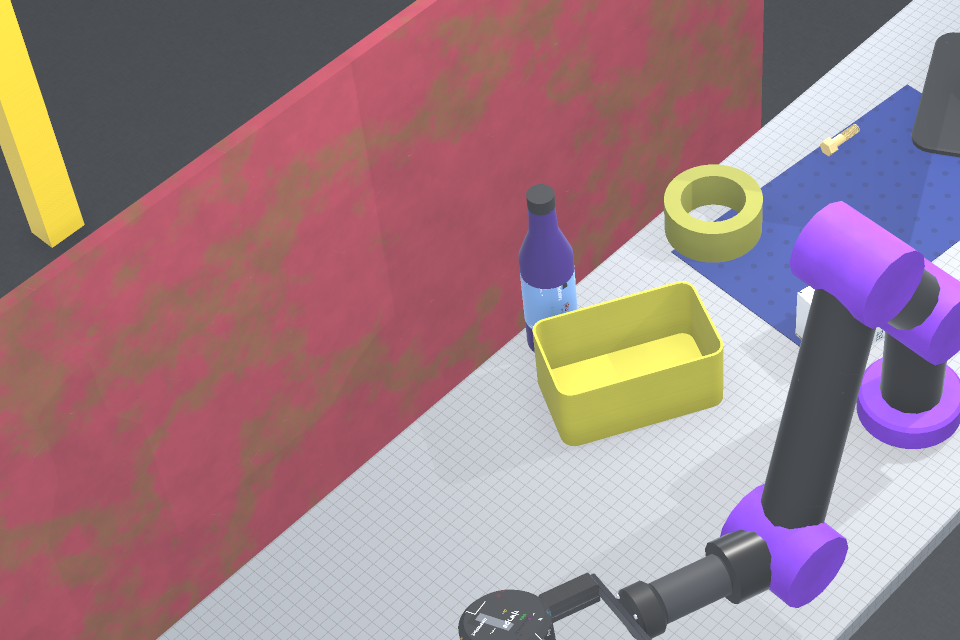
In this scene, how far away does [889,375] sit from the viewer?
2125 millimetres

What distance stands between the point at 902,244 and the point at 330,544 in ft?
2.24

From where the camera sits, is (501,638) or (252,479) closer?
(501,638)

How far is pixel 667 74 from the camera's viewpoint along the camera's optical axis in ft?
9.70

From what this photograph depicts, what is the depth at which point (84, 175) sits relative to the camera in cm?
363.0

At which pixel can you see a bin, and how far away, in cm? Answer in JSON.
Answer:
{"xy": [627, 353], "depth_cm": 227.8}

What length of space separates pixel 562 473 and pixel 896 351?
37.7cm

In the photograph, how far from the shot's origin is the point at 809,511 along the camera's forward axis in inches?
76.97

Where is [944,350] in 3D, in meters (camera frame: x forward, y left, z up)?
(2.051, -0.471, -0.031)

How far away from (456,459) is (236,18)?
6.203ft

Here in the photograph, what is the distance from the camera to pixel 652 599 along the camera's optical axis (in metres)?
1.93

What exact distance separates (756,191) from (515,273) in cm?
62.1

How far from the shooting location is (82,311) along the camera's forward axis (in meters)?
2.27

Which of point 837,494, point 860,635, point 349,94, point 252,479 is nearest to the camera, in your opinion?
point 837,494

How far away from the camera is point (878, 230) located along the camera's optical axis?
1.90m

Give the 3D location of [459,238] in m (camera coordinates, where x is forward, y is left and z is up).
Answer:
(2.766, 0.028, 0.111)

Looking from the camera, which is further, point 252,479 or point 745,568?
point 252,479

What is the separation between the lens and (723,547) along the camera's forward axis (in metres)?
1.96
